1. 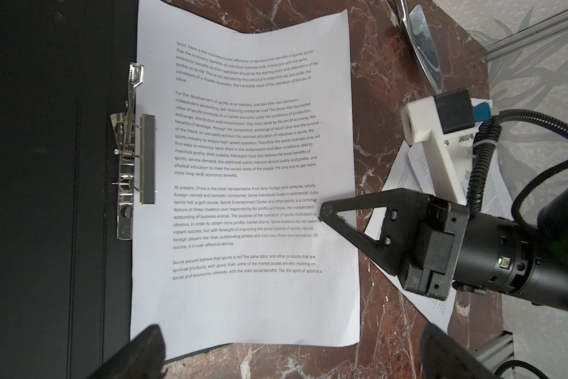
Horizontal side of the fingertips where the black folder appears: left
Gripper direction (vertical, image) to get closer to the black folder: up.
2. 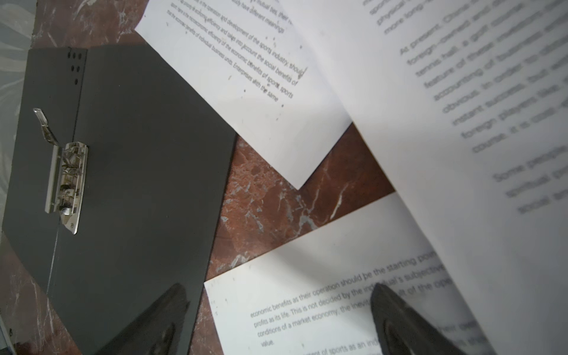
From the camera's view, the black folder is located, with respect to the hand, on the left.
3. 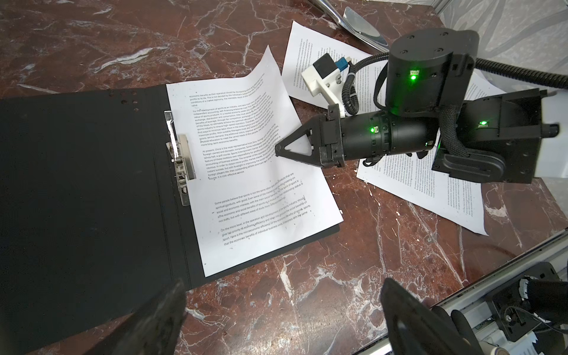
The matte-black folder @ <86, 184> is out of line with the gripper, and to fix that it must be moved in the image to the right.
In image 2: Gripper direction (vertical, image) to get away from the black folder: down.
